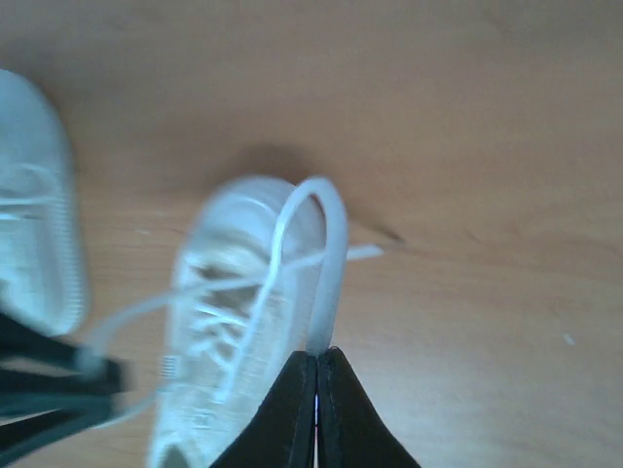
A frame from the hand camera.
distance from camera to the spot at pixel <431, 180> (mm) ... 239
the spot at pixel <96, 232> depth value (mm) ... 342
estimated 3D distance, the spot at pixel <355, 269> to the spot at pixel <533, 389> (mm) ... 129
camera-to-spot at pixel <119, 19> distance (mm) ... 317
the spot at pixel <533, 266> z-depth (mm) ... 223
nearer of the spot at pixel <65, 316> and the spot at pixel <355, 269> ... spot at pixel <355, 269>
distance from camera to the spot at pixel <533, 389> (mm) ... 227
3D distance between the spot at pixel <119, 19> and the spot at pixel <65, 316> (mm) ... 261
